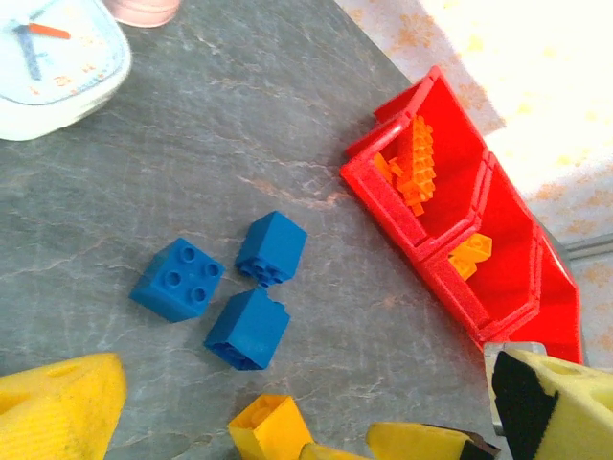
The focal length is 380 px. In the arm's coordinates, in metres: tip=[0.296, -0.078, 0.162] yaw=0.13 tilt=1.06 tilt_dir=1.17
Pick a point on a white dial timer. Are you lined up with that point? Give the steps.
White dial timer: at (64, 50)
Spot straight below the gripper: (119, 381)
Offset right in the picture ≈ -0.066 m
Offset up in the picture ≈ 0.165 m
Picture right, in the arm's axes = (cos(yaw), sin(yaw)) = (cos(0.13), sin(0.13)) = (0.992, 0.130)
Picture up, in the arm's axes = (-sin(yaw), cos(yaw)) = (-0.130, 0.992)
Move = offset right × picture right + offset up × picture up = -0.066 × (0.992, 0.130) + 0.165 × (-0.130, 0.992) = (-0.087, 0.155) m
Goal = tip + move = (0.296, -0.078) + (-0.087, 0.155) = (0.209, 0.077) m
Distance to move = √((-0.087)² + 0.155²) = 0.178 m
Lined up (within 0.02 m)? 0.178 ≥ 0.02, so no
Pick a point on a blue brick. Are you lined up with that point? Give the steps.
Blue brick: at (177, 285)
Spot straight below the gripper: (119, 381)
Offset right in the picture ≈ 0.009 m
Offset up in the picture ≈ 0.045 m
Picture right, in the arm's axes = (cos(yaw), sin(yaw)) = (cos(0.13), sin(0.13)) = (0.992, 0.130)
Picture up, in the arm's axes = (-sin(yaw), cos(yaw)) = (-0.130, 0.992)
Move = offset right × picture right + offset up × picture up = 0.009 × (0.992, 0.130) + 0.045 × (-0.130, 0.992) = (0.003, 0.046) m
Goal = tip + move = (0.296, -0.078) + (0.003, 0.046) = (0.299, -0.032) m
Distance to move = √(0.003² + 0.046²) = 0.046 m
Lined up (within 0.02 m)? 0.046 ≥ 0.02, so no
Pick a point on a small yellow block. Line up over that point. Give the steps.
Small yellow block: at (269, 430)
Spot straight below the gripper: (119, 381)
Offset right in the picture ≈ 0.076 m
Offset up in the picture ≈ -0.026 m
Picture right, in the arm's axes = (cos(yaw), sin(yaw)) = (cos(0.13), sin(0.13)) = (0.992, 0.130)
Picture up, in the arm's axes = (-sin(yaw), cos(yaw)) = (-0.130, 0.992)
Move = offset right × picture right + offset up × picture up = 0.076 × (0.992, 0.130) + (-0.026) × (-0.130, 0.992) = (0.079, -0.016) m
Goal = tip + move = (0.296, -0.078) + (0.079, -0.016) = (0.375, -0.094) m
Distance to move = √(0.079² + (-0.016)²) = 0.081 m
Lined up before the move (within 0.02 m)? 0.081 ≥ 0.02, so no
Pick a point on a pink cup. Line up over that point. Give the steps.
Pink cup: at (147, 16)
Spot straight below the gripper: (119, 381)
Offset right in the picture ≈ -0.027 m, ignoring height (the point only appears right of the landing spot because of the viewpoint)
Offset up in the picture ≈ 0.243 m
Picture right, in the arm's axes = (cos(yaw), sin(yaw)) = (cos(0.13), sin(0.13)) = (0.992, 0.130)
Picture up, in the arm's axes = (-sin(yaw), cos(yaw)) = (-0.130, 0.992)
Move = offset right × picture right + offset up × picture up = -0.027 × (0.992, 0.130) + 0.243 × (-0.130, 0.992) = (-0.058, 0.238) m
Goal = tip + move = (0.296, -0.078) + (-0.058, 0.238) = (0.238, 0.160) m
Distance to move = √((-0.058)² + 0.238²) = 0.245 m
Lined up before the move (within 0.02 m)? 0.245 ≥ 0.02, so no
